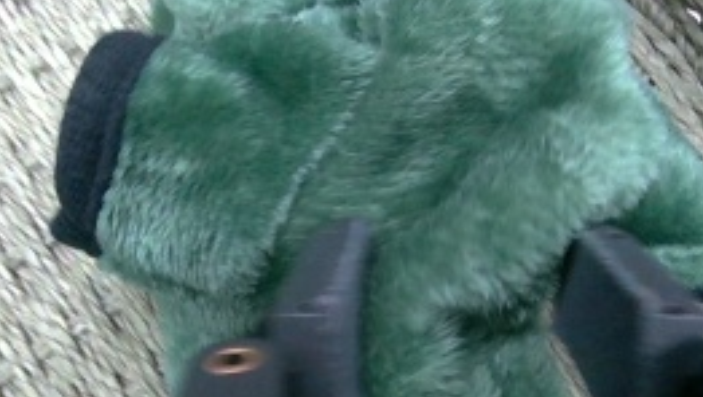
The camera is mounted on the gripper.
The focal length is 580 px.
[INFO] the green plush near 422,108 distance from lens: 0.09 m
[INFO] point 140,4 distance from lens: 0.19 m
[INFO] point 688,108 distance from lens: 0.16 m
